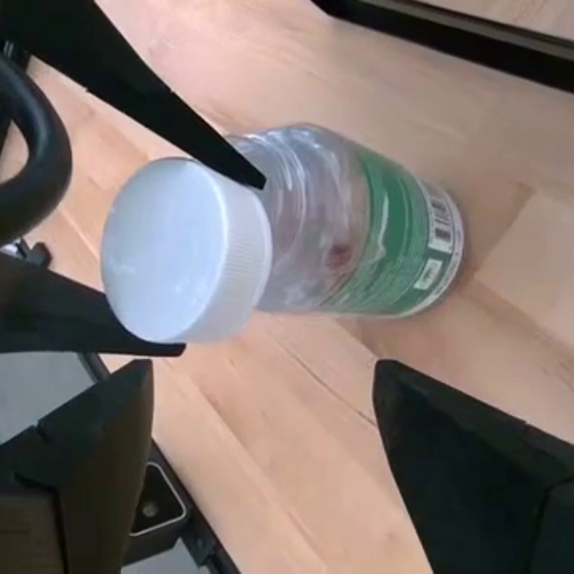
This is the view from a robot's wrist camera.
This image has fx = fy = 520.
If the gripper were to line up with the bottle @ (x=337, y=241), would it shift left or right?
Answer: That's right.
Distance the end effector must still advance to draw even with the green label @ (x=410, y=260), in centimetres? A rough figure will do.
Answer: 7 centimetres along the approach axis.
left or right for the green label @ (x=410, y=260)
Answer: right
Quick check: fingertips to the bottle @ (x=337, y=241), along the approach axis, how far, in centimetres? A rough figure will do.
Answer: Approx. 5 centimetres.
